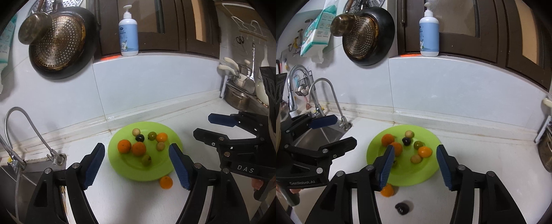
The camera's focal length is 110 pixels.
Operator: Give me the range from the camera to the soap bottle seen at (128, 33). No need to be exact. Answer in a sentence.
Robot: Seen from the camera, the soap bottle seen at (128, 33) lies at a depth of 24 cm.
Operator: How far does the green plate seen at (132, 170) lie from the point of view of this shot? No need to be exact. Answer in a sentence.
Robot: Looking through the camera, the green plate seen at (132, 170) is about 24 cm away.
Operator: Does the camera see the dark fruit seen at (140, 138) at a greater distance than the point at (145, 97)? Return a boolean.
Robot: False
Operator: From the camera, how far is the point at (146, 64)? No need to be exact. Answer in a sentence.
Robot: From where the picture was taken, the point at (146, 64) is about 31 cm away.
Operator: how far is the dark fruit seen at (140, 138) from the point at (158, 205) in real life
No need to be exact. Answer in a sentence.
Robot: A string stretched from the point at (158, 205) to the dark fruit seen at (140, 138) would measure 20 cm.
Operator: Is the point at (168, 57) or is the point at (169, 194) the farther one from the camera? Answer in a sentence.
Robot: From the camera's viewpoint, the farther of the point at (168, 57) and the point at (169, 194) is the point at (168, 57).
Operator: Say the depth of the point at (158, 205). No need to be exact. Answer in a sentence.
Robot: From the lens, the point at (158, 205) is about 17 cm away.
